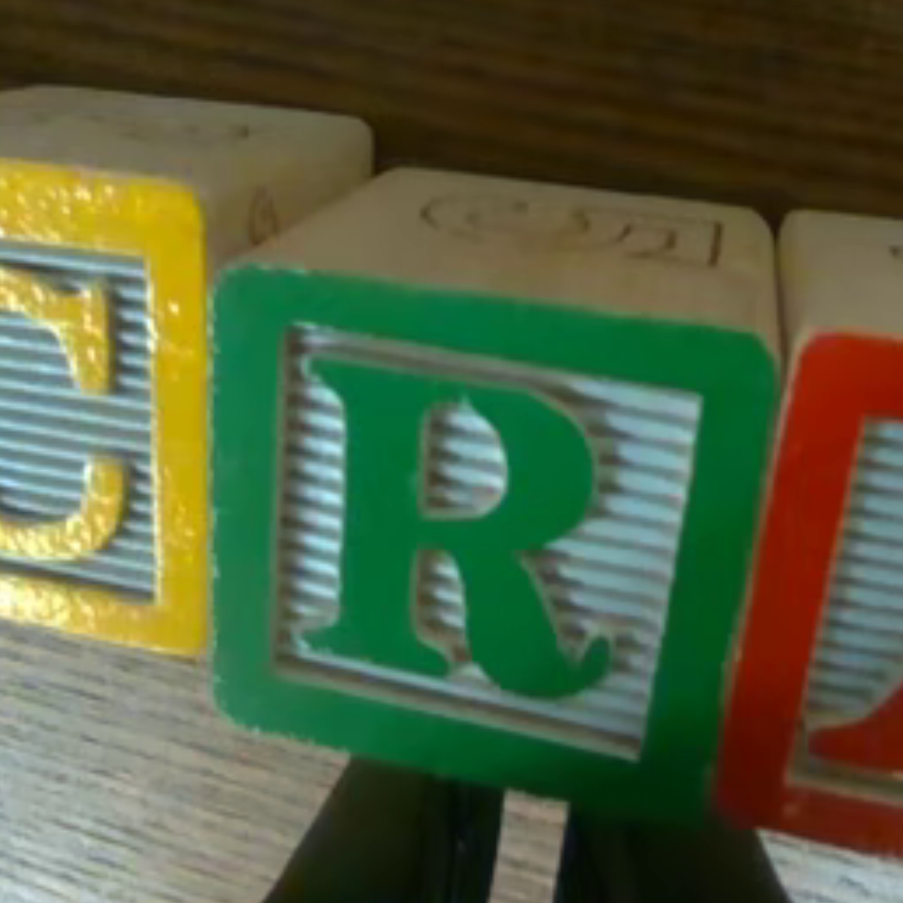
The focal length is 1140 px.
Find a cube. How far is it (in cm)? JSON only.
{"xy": [498, 337], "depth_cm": 6.0}
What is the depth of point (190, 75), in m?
0.092
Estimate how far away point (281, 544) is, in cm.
6.6
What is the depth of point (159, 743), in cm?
11.3
